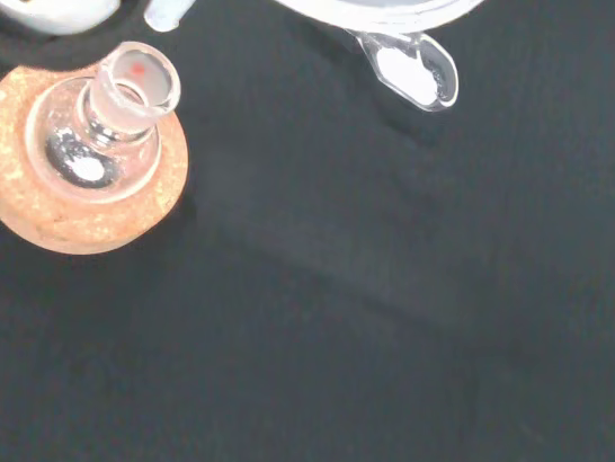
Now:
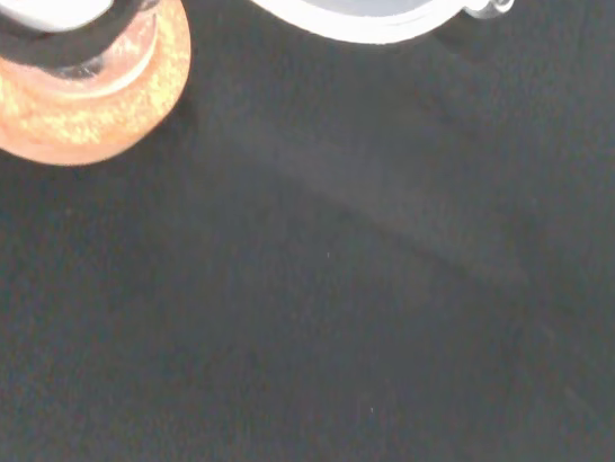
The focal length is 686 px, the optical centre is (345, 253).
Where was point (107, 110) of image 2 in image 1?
[121, 212]
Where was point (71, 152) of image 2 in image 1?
[92, 246]
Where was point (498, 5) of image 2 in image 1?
[443, 101]
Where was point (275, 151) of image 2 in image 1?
[258, 231]
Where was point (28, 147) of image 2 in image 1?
[57, 243]
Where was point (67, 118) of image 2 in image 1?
[89, 220]
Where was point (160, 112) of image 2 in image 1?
[163, 210]
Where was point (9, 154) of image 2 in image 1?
[39, 249]
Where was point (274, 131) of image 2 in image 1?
[257, 215]
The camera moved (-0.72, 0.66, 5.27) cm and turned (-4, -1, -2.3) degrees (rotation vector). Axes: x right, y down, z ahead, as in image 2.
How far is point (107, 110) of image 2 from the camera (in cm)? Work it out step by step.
Same point in image 1: (121, 212)
Lens distortion: small
With the camera's turn undone = (121, 212) rotated by (4, 1, 2.3) degrees = (135, 155)
Shift in y = 155 − 110 = 45 px
Pixels from centre = 155 − 253 = -98 px
Depth = (focal length × move down − pixels from centre × move ahead) ÷ shift = (686 × 0.66 − (-98) × 5.27) ÷ 45 = (452.76 − (-516.46)) ÷ 45 = 969.22 ÷ 45 = 21.5 cm
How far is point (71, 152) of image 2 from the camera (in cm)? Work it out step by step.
Same point in image 1: (92, 246)
Lens distortion: small
With the camera's turn undone = (92, 246) rotated by (4, 1, 2.3) degrees = (106, 188)
Shift in y = 188 − 152 = 36 px
Pixels from centre = 188 − 253 = -65 px
Depth = (focal length × move down − pixels from centre × move ahead) ÷ shift = (686 × 0.66 − (-65) × 5.27) ÷ 36 = (452.76 − (-342.55)) ÷ 36 = 795.31 ÷ 36 = 22.1 cm
